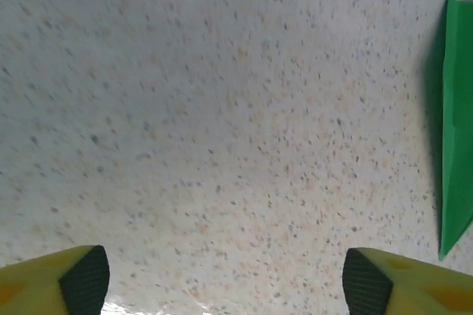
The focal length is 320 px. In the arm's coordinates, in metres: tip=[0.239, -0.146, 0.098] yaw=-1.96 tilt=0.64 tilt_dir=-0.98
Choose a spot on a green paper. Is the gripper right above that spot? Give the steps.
Green paper: at (464, 65)
Where the gripper would land: (162, 214)
Offset right in the picture ≈ 0.238 m
Offset up in the picture ≈ 0.106 m
Picture right, in the arm's axes = (cos(yaw), sin(yaw)) = (cos(-1.96), sin(-1.96)) = (-0.379, -0.925)
Picture up, in the arm's axes = (-sin(yaw), cos(yaw)) = (0.925, -0.379)
Move = offset right * picture right + offset up * picture up = 0.238 * (-0.379, -0.925) + 0.106 * (0.925, -0.379) = (0.008, -0.260) m
Target = tip + move = (0.239, -0.146) + (0.008, -0.260) = (0.247, -0.406) m
Distance to move = sqrt(0.008^2 + (-0.260)^2) = 0.260 m
Lined up (within 0.02 m)? 0.260 >= 0.02, so no
